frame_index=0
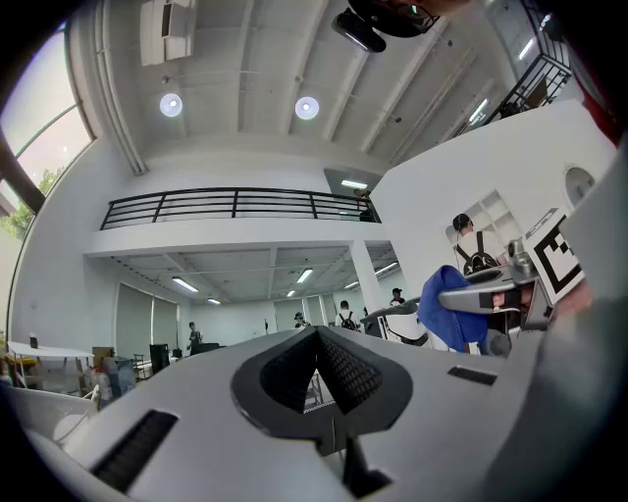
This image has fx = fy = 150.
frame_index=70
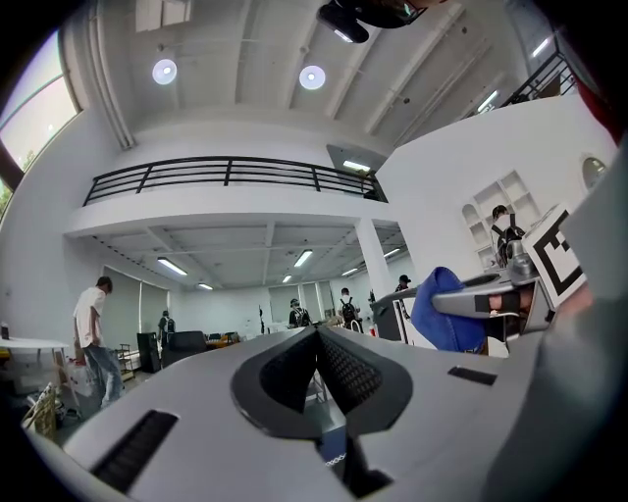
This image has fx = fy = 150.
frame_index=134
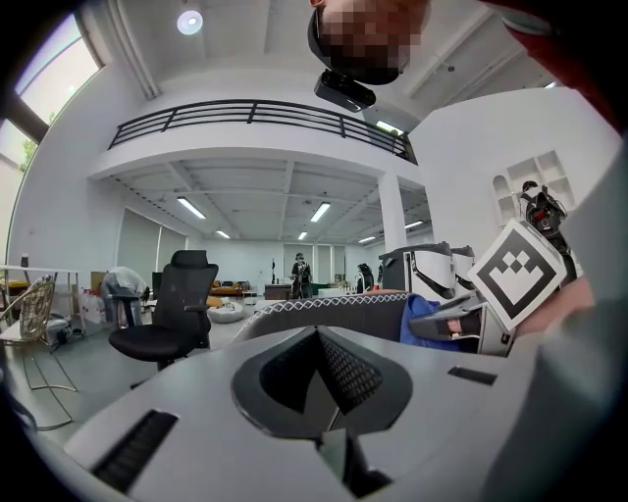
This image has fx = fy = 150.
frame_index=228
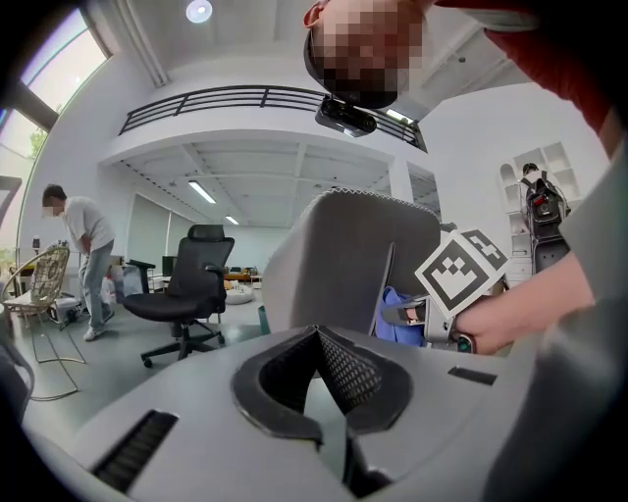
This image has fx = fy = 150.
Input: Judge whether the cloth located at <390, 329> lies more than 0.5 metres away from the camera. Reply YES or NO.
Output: NO.
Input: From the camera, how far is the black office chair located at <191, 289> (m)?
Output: Roughly 0.92 metres.
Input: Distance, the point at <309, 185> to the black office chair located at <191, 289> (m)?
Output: Roughly 3.34 metres.
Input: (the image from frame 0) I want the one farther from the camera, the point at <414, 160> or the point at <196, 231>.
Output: The point at <414, 160>.
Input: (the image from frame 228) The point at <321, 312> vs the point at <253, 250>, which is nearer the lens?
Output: The point at <321, 312>.
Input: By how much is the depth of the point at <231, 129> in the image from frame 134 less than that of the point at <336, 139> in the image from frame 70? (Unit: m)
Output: 1.95 metres.
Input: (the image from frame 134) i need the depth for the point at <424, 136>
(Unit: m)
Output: Roughly 2.08 metres.
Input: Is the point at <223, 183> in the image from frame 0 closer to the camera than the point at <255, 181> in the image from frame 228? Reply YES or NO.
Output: YES.
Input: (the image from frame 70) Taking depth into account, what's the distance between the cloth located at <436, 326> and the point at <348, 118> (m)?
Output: Roughly 5.90 metres.
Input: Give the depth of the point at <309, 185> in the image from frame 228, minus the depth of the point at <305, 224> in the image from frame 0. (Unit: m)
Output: 0.97 metres.
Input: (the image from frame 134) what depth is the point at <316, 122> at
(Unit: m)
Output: Roughly 2.05 metres.
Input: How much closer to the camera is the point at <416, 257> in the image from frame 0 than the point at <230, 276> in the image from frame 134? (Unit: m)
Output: 2.45 metres.
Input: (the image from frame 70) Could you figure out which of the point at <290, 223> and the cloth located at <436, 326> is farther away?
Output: The point at <290, 223>.
